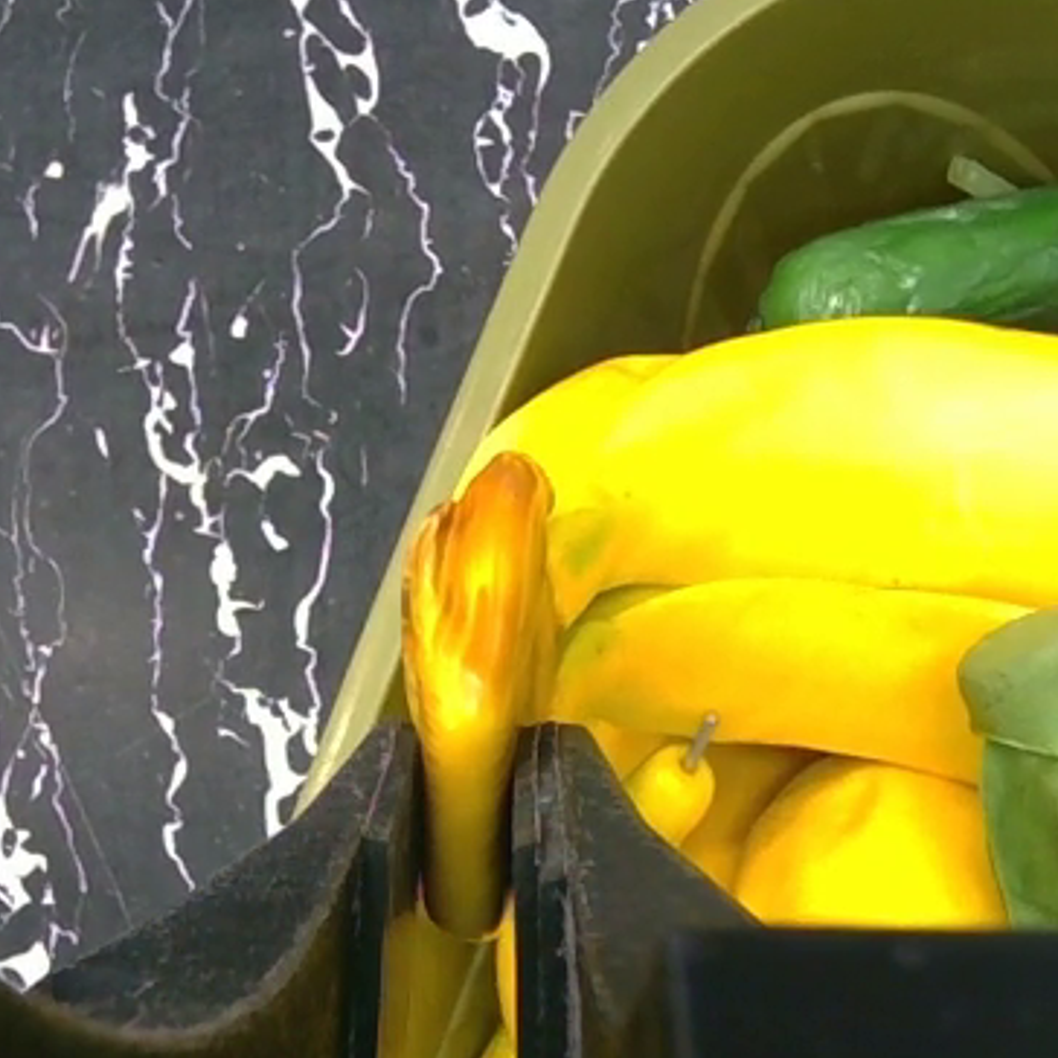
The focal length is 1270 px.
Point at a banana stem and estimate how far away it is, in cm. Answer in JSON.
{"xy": [472, 603], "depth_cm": 12.7}
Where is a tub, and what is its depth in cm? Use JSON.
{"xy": [1050, 10], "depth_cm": 20.3}
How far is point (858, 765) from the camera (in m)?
0.196
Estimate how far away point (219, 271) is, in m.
0.401
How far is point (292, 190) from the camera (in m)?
0.397
